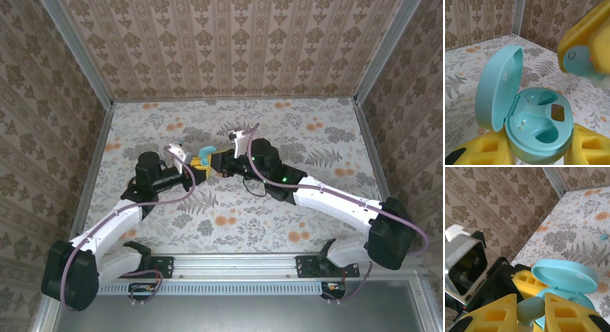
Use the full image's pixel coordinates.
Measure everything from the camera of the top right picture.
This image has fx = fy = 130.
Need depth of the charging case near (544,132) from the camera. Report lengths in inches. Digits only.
3

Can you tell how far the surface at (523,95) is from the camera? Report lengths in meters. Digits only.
0.10

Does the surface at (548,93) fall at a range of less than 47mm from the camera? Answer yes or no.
No.

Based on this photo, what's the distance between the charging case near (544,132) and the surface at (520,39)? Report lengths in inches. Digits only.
30

